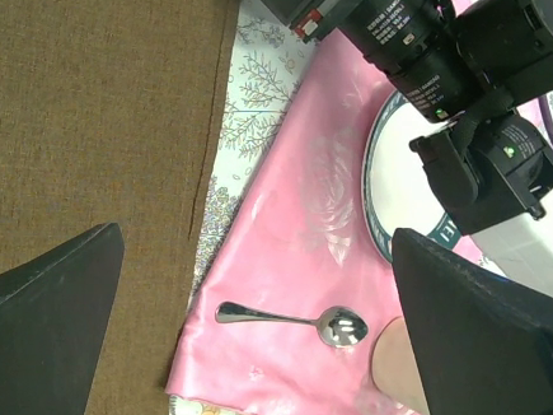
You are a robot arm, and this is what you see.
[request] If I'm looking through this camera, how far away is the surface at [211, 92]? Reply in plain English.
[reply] Looking through the camera, the surface at [211, 92] is about 0.358 metres away.
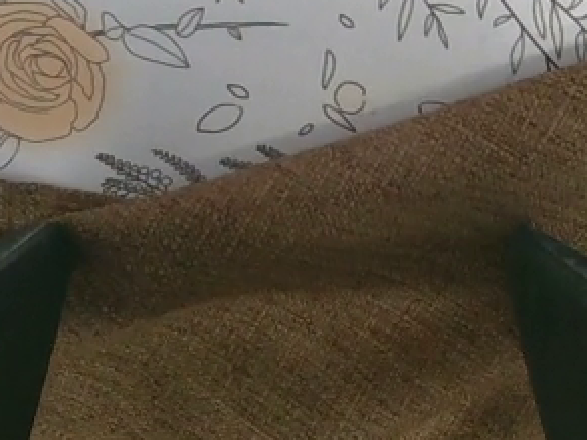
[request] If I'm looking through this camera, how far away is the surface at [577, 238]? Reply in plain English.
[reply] Looking through the camera, the surface at [577, 238] is about 0.145 metres away.
